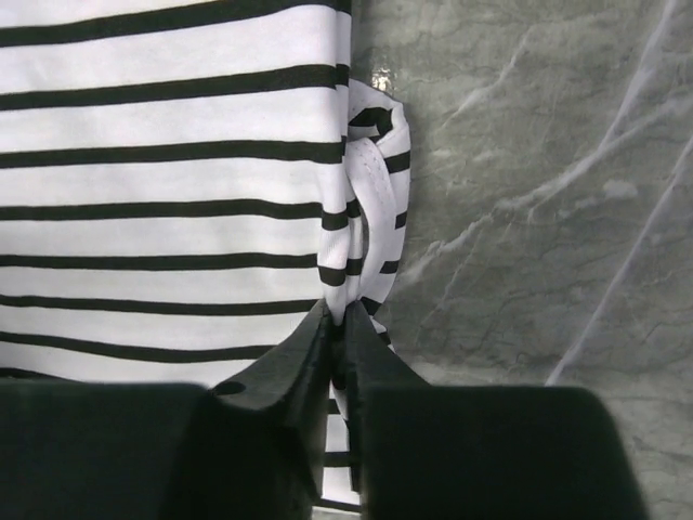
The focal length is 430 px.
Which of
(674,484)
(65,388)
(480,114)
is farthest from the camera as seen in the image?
(674,484)

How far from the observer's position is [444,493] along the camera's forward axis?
0.03 metres

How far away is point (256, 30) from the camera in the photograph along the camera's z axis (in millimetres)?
120

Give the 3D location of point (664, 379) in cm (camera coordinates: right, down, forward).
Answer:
(10.1, 4.0, 13.7)

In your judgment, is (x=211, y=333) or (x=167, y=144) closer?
(x=167, y=144)

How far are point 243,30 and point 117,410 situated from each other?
0.385ft

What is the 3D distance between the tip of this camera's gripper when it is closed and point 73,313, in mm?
110

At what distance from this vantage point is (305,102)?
12.2cm

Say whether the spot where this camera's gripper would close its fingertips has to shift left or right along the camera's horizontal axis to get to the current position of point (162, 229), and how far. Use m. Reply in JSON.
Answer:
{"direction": "left", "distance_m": 0.062}

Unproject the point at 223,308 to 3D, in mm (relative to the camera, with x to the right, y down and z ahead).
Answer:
(-48, 18, 156)

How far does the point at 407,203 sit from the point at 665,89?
7.4 cm

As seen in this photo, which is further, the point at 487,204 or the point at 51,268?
the point at 51,268

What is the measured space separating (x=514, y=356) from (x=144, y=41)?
156 mm

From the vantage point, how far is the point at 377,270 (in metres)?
0.14

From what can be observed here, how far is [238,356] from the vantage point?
162mm

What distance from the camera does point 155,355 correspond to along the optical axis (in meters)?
0.17

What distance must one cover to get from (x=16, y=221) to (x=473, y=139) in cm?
16.8

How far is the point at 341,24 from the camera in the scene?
0.382ft

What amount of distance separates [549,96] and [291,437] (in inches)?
4.33

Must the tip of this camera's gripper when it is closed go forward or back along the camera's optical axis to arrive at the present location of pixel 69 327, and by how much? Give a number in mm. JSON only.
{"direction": "forward", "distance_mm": 22}

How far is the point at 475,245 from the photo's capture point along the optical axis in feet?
0.45

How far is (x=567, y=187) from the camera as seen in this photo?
0.410 feet

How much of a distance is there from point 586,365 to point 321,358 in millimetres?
93

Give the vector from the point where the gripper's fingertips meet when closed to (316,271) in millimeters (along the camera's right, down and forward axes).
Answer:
(-8, -14, -6)

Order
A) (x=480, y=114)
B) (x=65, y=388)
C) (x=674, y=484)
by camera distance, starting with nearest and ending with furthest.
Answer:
(x=65, y=388), (x=480, y=114), (x=674, y=484)

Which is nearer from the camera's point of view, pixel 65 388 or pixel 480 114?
pixel 65 388

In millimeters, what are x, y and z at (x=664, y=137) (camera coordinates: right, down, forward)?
(85, -33, 115)
